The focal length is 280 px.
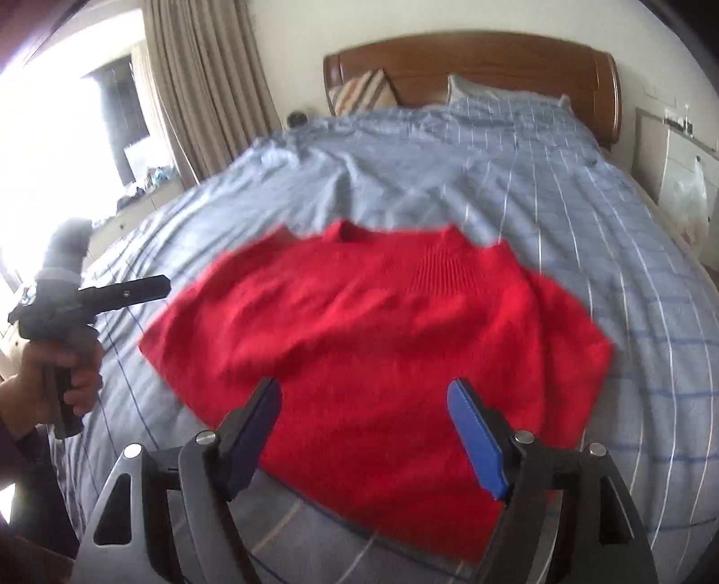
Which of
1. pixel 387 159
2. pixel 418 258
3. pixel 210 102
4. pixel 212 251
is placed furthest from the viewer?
pixel 210 102

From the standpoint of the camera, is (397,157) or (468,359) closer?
(468,359)

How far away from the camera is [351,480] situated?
0.12 meters

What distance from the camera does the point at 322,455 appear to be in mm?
133

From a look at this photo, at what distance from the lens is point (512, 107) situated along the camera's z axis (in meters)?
0.83

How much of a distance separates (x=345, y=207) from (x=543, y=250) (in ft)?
0.91

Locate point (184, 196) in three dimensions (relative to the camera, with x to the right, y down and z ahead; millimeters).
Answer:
(-627, -394, 761)

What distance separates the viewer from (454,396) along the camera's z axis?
0.10 meters

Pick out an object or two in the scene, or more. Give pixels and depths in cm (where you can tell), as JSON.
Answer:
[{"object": "striped cushion", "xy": [364, 91], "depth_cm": 125.4}, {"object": "pillow", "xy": [499, 94], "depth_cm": 90.4}, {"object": "wooden headboard", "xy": [472, 59]}]

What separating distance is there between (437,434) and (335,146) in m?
0.92

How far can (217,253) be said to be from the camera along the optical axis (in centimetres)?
36.6

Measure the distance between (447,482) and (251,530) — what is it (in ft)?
0.37

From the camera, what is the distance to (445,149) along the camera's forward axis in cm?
61.7

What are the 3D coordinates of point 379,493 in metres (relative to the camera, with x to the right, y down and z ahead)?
(0.007, 0.093, 0.117)

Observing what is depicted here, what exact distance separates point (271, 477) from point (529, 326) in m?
0.19

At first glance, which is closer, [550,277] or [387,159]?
[550,277]

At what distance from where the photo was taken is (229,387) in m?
0.17

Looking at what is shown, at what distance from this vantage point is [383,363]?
0.17 meters
